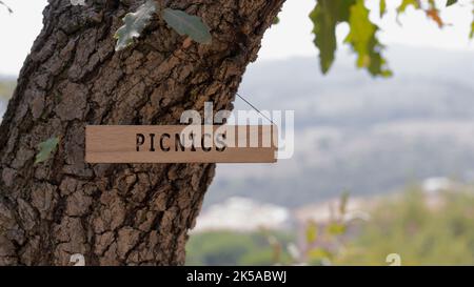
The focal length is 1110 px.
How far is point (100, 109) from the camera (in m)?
1.24
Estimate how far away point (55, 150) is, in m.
1.24
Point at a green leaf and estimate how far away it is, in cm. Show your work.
Pixel: (188, 25)
Edge pixels: (162, 11), (211, 39)
Span in pixels = √((211 − 162)² + (39 − 11)²) = 56 px
Actual span ≈ 6.0 cm
Depth = focal length × actual span ÷ span in pixels = 1110 × 6.0 ÷ 56 = 118.9 cm
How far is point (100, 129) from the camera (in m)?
1.23
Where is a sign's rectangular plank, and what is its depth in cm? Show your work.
Pixel: (176, 144)
Edge pixels: (85, 144), (275, 144)
Span in pixels = 275 − 85 = 190 px
Actual span ≈ 21.0 cm
Depth = focal length × actual span ÷ span in pixels = 1110 × 21.0 ÷ 190 = 122.7 cm
